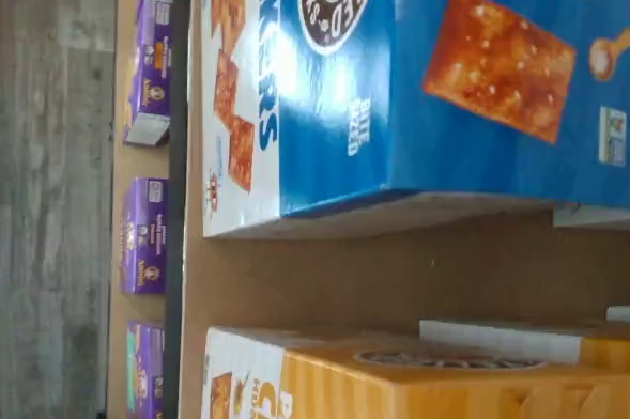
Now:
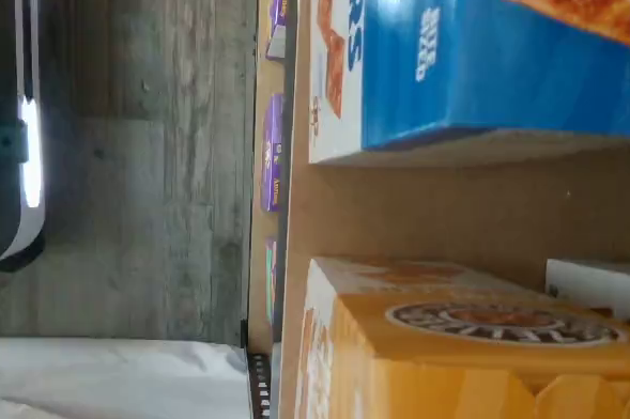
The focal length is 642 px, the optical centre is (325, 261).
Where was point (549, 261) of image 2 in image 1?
[421, 322]
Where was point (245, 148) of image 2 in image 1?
[101, 231]
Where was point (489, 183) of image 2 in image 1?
[367, 253]
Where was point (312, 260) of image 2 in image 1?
[212, 329]
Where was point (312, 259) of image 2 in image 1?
[212, 328]
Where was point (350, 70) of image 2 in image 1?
[262, 149]
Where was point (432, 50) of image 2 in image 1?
[365, 131]
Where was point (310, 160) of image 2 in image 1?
[205, 234]
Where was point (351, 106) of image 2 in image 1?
[265, 179]
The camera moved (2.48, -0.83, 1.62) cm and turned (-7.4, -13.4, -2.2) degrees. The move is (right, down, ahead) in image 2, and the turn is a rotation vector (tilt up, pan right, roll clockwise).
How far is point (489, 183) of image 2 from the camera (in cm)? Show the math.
Same point in image 1: (367, 253)
Lens distortion: small
Corrected for the turn = (367, 253) rotated by (7.4, 13.4, 2.2) degrees = (526, 172)
Parallax in x = 526 - 489 = 37 px
Pixels from centre = 526 - 325 = 201 px
Depth = (focal length × move right - pixels from centre × move ahead) / parallax = (642 × 2.48 - 201 × 1.62) / 37 = (1592.16 - 325.62) / 37 = 1266.54 / 37 = 34.2 cm
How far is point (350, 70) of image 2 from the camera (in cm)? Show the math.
Same point in image 1: (262, 149)
Lens distortion: small
Corrected for the turn = (262, 149) rotated by (7.4, 13.4, 2.2) degrees = (420, 60)
Parallax in x = 420 - 350 = 70 px
Pixels from centre = 420 - 325 = 95 px
Depth = (focal length × move right - pixels from centre × move ahead) / parallax = (642 × 2.48 - 95 × 1.62) / 70 = (1592.16 - 153.9) / 70 = 1438.26 / 70 = 20.5 cm
